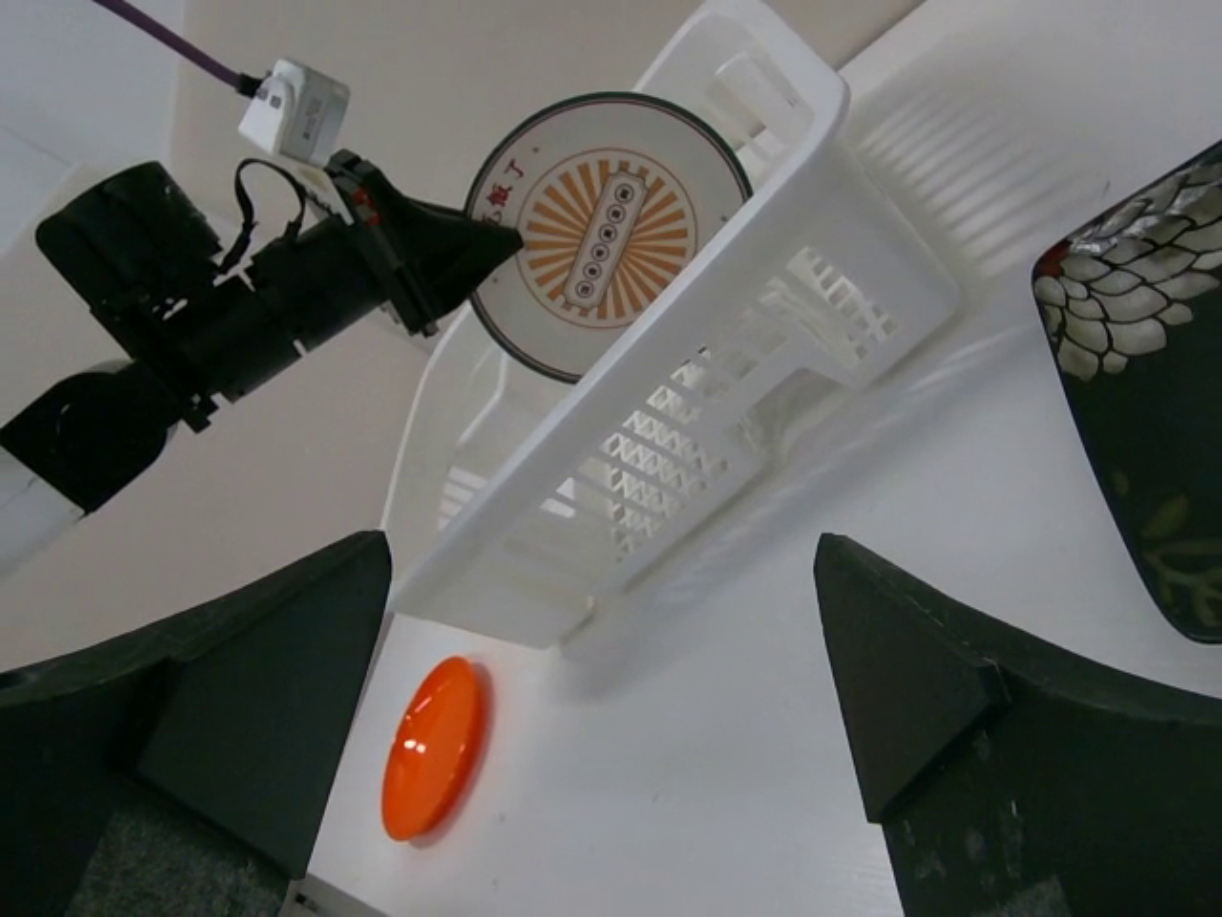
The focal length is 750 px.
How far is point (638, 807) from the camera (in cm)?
41.7
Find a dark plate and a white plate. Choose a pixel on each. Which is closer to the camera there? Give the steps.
Dark plate: at (1127, 287), depth ≈ 30.5 cm
White plate: at (613, 182), depth ≈ 48.0 cm
Compare the depths: 30.5 < 48.0
Answer: dark plate
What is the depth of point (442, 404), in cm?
66.6
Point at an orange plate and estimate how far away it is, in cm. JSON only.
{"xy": [440, 736], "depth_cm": 64.0}
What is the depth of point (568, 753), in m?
0.495
